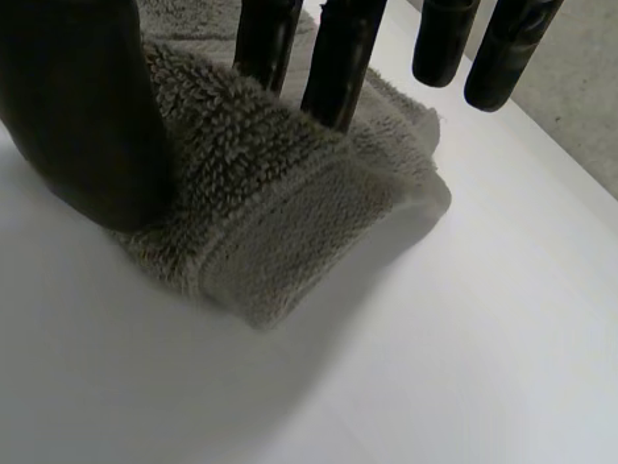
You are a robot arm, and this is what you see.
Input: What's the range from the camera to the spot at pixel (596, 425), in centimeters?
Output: 30.1cm
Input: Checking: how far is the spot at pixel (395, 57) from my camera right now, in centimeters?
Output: 46.0cm
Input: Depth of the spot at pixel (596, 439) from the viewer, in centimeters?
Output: 29.4cm
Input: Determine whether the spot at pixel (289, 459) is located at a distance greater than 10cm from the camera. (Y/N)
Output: Y
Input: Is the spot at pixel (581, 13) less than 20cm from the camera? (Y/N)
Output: N
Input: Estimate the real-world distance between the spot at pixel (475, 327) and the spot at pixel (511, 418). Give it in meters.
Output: 0.048m
